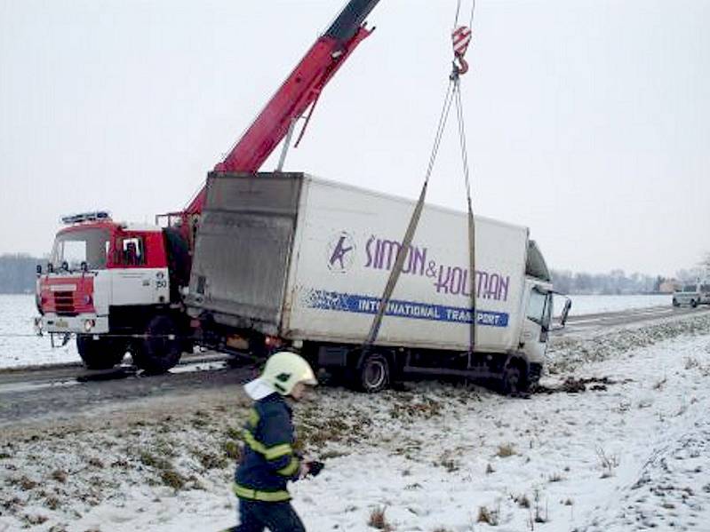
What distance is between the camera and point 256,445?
14.1 feet

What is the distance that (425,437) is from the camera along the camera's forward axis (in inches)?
423

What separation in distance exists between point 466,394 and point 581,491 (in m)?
7.30

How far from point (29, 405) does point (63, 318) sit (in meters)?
3.53

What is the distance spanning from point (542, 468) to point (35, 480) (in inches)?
230

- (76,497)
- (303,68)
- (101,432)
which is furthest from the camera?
(303,68)

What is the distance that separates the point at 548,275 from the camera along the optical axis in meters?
16.2

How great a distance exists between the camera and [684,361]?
62.8 feet

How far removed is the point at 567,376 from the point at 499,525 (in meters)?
12.6

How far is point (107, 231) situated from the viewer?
13.5 meters

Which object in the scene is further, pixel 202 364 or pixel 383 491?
pixel 202 364

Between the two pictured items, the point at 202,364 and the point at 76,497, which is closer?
the point at 76,497

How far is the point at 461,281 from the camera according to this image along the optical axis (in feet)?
44.9

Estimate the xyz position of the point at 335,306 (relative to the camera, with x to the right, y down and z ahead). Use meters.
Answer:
(-0.34, 0.70, 11.59)

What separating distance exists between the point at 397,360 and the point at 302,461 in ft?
29.7

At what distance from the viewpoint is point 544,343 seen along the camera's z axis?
15964mm

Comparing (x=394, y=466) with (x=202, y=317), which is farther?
(x=202, y=317)

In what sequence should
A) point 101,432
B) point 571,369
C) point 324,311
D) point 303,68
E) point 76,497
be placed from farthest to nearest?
point 571,369
point 303,68
point 324,311
point 101,432
point 76,497

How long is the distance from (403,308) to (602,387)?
5.72 m

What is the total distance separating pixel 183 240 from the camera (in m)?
14.8

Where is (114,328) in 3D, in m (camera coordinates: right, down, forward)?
(-4.82, 1.24, 13.45)

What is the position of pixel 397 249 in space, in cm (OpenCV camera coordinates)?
(79, -31, 1242)

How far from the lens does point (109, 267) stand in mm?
13333
